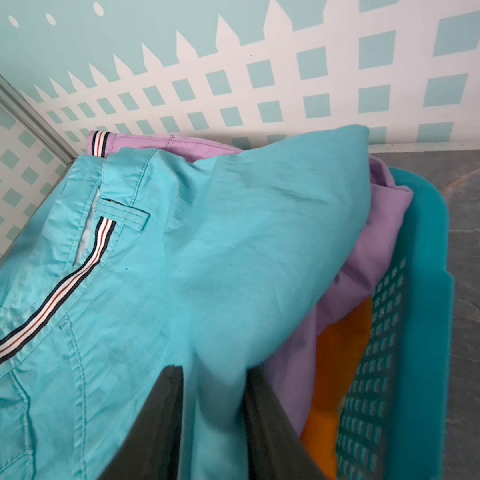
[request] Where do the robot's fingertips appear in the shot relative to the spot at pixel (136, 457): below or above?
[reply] In the shot, the robot's fingertips are above the spot at pixel (136, 457).
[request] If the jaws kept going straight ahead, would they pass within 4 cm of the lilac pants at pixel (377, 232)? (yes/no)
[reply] no
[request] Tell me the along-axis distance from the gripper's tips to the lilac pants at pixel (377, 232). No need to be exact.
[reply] Something like 0.07 m.
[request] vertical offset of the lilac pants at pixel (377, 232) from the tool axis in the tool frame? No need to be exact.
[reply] It's 0.02 m up.
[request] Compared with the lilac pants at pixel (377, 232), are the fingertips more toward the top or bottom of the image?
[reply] The fingertips are nearer the bottom of the image than the lilac pants at pixel (377, 232).
